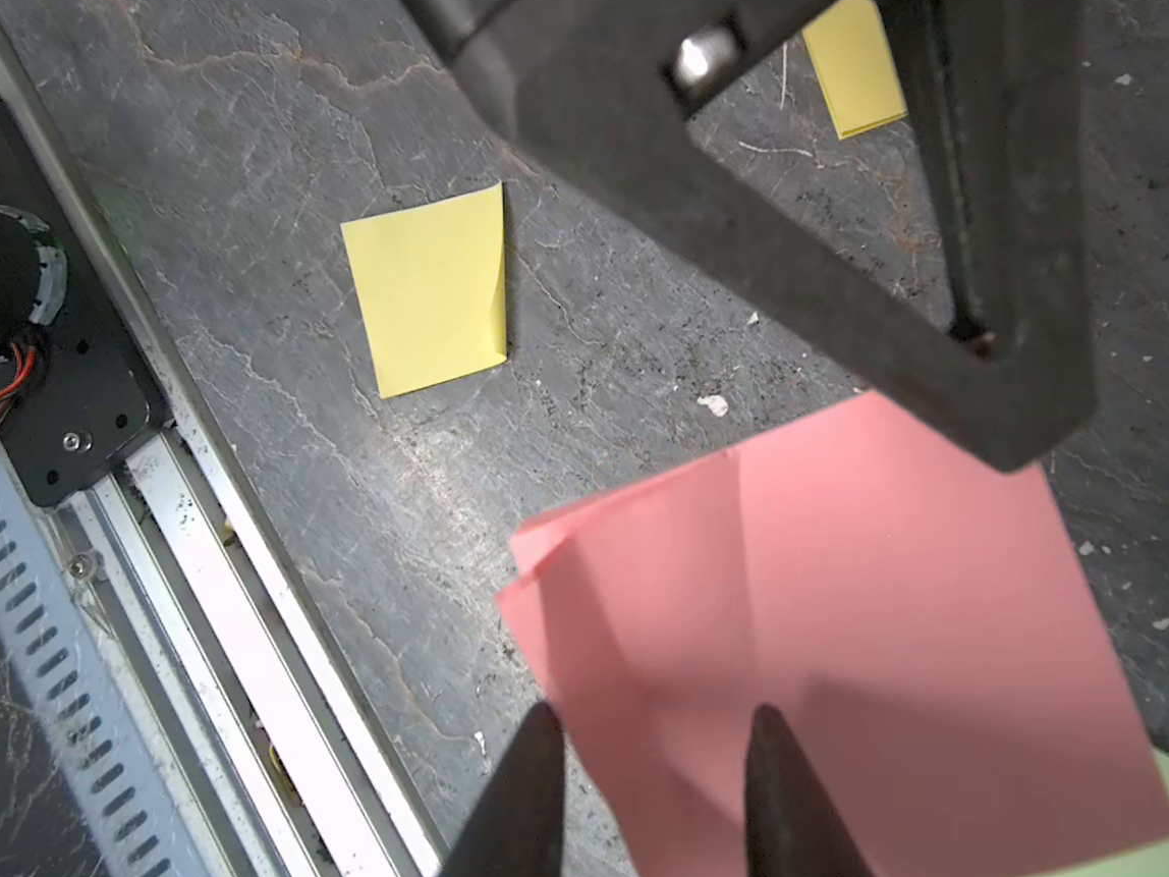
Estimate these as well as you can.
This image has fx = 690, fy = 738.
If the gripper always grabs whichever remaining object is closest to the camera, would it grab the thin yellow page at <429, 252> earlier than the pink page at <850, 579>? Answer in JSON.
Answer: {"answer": "no"}
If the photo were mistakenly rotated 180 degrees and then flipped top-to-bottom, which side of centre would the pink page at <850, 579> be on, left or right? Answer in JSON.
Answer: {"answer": "left"}
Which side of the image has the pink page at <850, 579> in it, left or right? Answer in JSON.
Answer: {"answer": "right"}
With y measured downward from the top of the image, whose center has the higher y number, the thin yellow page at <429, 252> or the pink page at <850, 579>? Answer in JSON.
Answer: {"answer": "the pink page"}
